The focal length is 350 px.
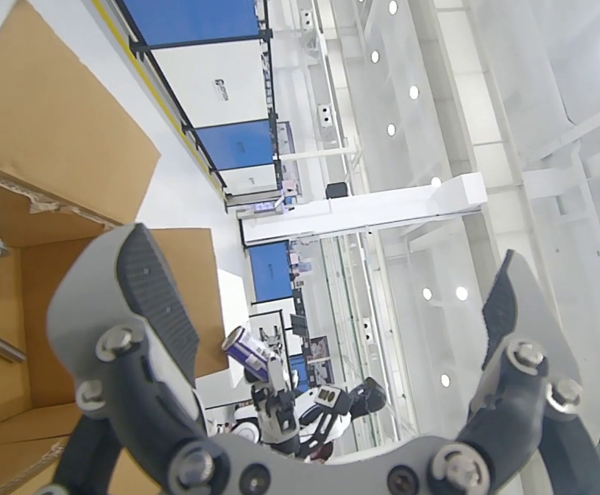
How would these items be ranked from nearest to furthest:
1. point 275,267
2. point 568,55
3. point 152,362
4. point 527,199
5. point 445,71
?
point 152,362 → point 568,55 → point 527,199 → point 445,71 → point 275,267

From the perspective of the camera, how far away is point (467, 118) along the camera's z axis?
495.2 centimetres

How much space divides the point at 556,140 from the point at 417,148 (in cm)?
252.0

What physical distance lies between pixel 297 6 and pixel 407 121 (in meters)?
3.419

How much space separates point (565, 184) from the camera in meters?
4.189

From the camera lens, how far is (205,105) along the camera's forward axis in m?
3.562

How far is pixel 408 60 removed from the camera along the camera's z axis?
6.137 meters

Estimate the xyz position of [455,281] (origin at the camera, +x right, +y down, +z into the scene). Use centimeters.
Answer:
(281.1, 62.2, 619.2)

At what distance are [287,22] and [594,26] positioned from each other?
5.506m

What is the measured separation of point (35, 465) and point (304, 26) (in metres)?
8.343

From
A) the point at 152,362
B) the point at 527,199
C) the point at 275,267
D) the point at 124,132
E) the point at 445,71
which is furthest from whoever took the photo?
the point at 275,267

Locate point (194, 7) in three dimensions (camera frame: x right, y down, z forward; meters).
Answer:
(-0.750, -1.694, 2.431)

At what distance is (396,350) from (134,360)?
25.592 ft

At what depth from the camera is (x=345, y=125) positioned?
776.4cm

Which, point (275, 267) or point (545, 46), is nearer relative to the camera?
point (545, 46)

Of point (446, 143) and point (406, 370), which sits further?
point (406, 370)

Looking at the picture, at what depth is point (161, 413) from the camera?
75 millimetres

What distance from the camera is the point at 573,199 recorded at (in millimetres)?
4142

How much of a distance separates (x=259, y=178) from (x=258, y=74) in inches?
94.80

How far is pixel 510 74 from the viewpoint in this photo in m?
4.611

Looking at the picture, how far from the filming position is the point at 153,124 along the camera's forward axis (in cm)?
310.1

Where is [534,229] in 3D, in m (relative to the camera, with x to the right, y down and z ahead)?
(3.368, -0.255, 4.778)

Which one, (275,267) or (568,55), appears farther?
(275,267)
